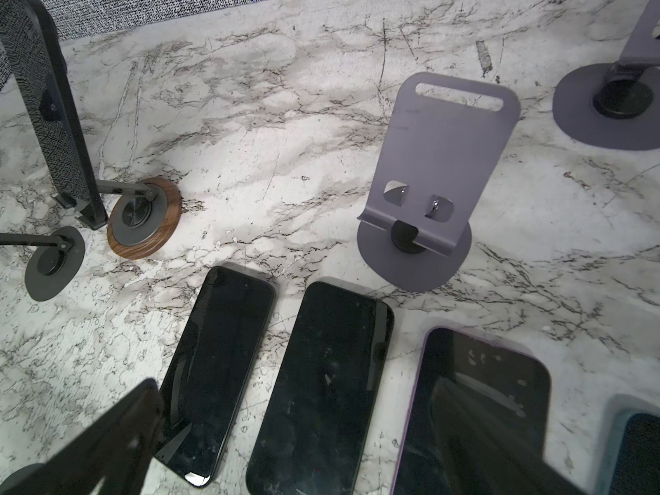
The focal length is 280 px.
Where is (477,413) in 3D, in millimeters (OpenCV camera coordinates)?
(39, 42, 81)

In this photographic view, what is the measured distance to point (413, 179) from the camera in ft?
0.571

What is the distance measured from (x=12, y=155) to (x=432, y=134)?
620 mm

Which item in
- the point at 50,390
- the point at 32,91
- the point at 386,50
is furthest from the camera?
the point at 386,50

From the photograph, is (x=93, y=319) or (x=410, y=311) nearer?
(x=410, y=311)

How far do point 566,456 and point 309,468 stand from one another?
15.5 cm

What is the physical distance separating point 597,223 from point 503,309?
9.1 cm

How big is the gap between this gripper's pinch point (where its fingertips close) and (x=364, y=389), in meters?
0.119

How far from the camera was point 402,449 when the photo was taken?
7.32 inches

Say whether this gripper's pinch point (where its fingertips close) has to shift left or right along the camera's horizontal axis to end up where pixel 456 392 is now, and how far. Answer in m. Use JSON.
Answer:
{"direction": "right", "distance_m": 0.048}

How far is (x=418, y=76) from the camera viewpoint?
0.505 feet

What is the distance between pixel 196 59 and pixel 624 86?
475 millimetres

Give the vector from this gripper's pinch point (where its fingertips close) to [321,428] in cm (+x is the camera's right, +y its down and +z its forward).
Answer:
(0.3, 6.9, 10.1)

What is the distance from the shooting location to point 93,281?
28.0cm

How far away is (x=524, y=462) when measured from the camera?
67 millimetres

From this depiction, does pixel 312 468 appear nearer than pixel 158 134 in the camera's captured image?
Yes

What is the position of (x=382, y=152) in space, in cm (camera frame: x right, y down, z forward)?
(3.1, -5.5, 17.6)

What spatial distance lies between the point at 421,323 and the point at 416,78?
15.4 cm

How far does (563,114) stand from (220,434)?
0.371 meters

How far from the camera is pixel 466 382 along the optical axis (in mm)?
193

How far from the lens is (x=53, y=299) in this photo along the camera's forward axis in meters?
0.279

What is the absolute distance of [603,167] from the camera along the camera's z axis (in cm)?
23.7

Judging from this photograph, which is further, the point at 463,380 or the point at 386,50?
the point at 386,50

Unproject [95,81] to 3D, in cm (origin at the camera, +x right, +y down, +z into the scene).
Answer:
(-39.3, -25.9, 41.6)

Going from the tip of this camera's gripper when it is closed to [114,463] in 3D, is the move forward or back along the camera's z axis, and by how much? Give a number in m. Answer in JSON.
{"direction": "back", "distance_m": 0.026}

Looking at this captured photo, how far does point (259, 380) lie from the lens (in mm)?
222

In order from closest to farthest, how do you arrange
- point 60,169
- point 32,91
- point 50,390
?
point 32,91 → point 60,169 → point 50,390
